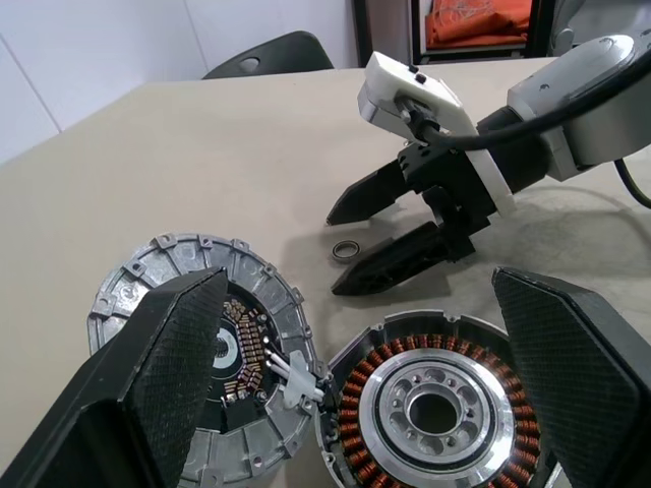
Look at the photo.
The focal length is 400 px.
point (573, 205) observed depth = 269 millimetres
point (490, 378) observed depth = 156 millimetres
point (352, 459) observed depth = 140 millimetres
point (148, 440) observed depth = 61 millimetres
